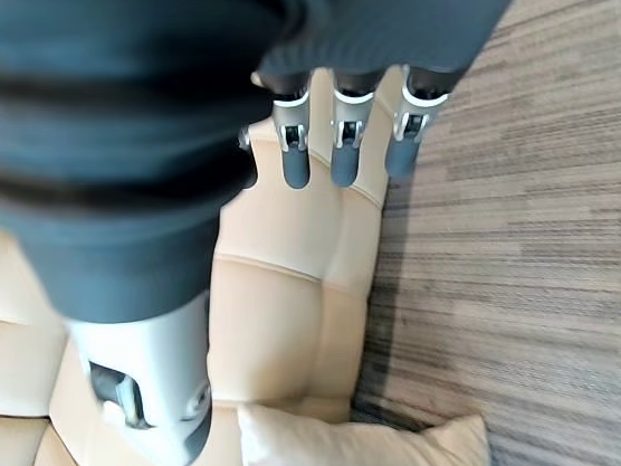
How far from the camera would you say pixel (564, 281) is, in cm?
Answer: About 59.1 centimetres
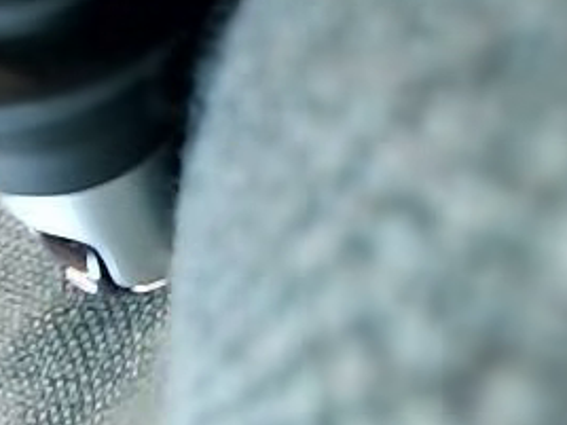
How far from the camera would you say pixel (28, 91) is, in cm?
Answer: About 6.3 centimetres
